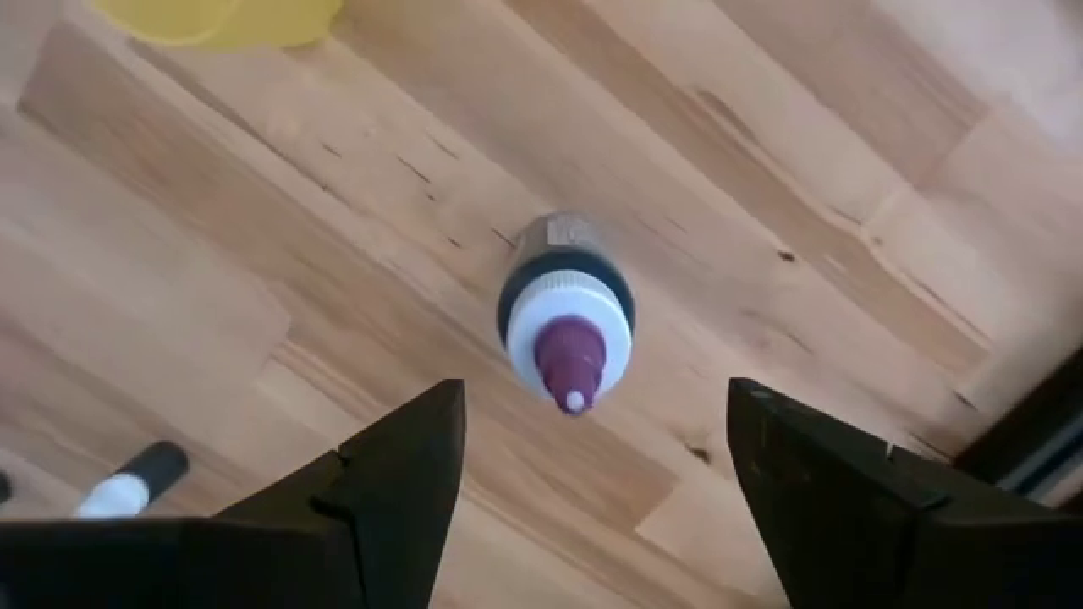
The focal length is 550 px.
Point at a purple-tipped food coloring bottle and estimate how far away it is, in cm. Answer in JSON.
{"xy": [567, 325], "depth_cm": 11.3}
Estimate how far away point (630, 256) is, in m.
0.215
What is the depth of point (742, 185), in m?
0.205
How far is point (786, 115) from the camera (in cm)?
19.8
